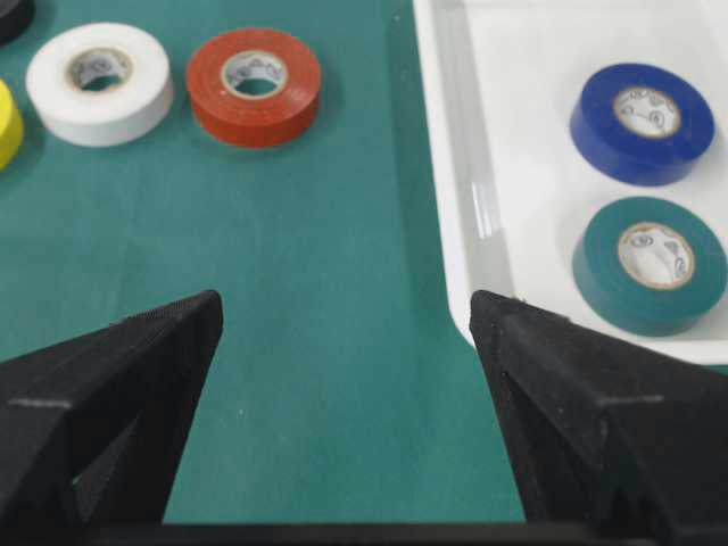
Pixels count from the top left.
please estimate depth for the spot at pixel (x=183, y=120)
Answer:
approx. 412 mm
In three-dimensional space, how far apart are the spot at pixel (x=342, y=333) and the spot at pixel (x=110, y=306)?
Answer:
approx. 112 mm
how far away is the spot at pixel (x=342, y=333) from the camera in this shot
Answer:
approx. 350 mm
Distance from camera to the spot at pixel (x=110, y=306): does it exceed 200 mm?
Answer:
yep
